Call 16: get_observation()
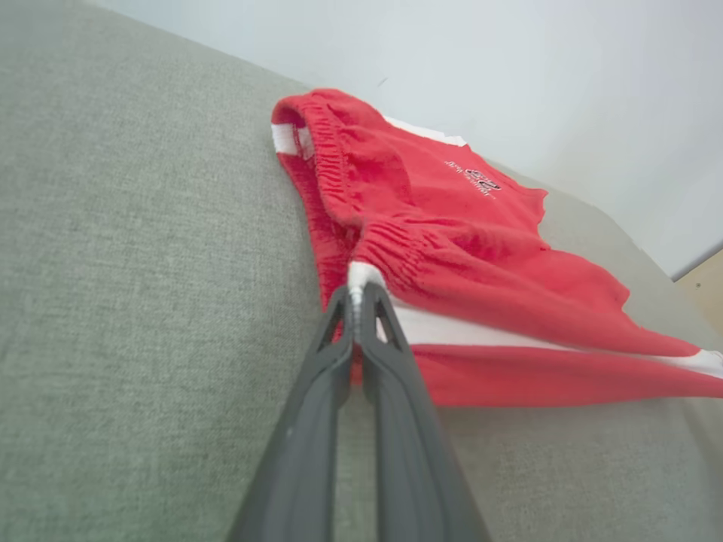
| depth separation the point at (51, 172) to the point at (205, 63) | 5.5 inches |
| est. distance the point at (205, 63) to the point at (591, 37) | 24.3 inches |
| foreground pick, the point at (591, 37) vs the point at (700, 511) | The point at (700, 511) |
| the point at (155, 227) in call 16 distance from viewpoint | 6.1 inches |
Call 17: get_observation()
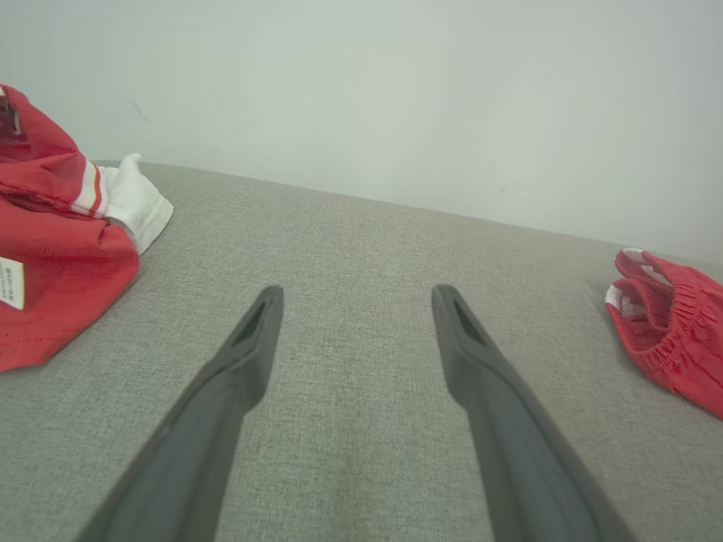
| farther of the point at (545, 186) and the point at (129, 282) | The point at (545, 186) |
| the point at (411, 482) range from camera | 6.5 inches |
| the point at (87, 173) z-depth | 9.3 inches |
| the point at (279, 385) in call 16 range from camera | 5.5 inches |
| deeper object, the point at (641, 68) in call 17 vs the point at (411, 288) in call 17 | The point at (641, 68) in call 17 |
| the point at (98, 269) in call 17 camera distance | 8.2 inches |
